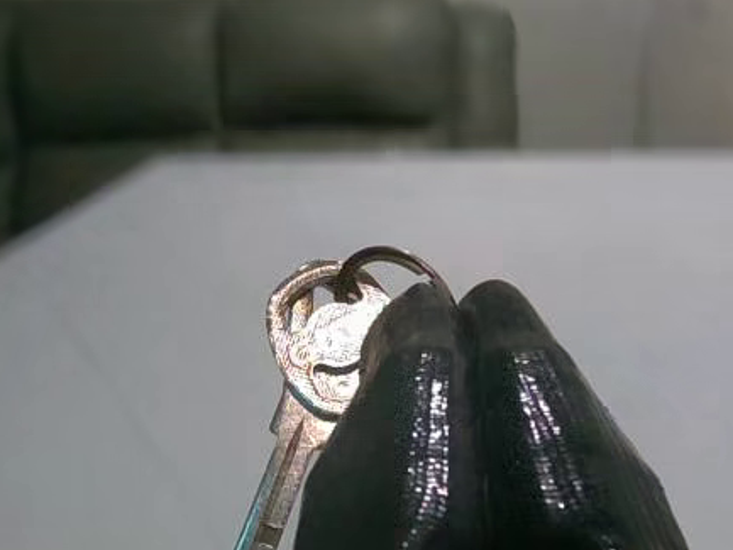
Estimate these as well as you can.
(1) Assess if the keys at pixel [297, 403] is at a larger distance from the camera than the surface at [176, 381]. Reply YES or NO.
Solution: NO
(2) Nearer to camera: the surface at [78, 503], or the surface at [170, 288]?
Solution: the surface at [78, 503]
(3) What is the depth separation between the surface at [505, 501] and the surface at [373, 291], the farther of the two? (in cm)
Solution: 5.0 centimeters
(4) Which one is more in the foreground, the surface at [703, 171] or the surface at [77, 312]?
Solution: the surface at [77, 312]
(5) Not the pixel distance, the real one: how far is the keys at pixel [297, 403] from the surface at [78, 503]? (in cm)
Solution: 19.7 centimeters
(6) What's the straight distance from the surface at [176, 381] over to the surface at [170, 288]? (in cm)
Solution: 12.4 centimeters
